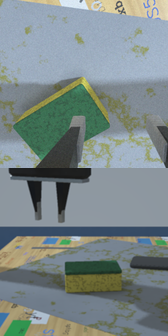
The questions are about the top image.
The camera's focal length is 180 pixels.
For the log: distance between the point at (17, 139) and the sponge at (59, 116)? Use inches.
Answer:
3.8 inches
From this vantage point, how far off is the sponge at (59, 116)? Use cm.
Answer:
20.0 centimetres
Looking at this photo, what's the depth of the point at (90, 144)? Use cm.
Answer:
25.3 centimetres
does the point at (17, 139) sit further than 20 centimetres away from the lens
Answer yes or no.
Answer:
yes
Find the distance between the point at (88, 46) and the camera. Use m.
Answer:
0.213 metres
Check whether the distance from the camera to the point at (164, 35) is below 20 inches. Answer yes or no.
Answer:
yes
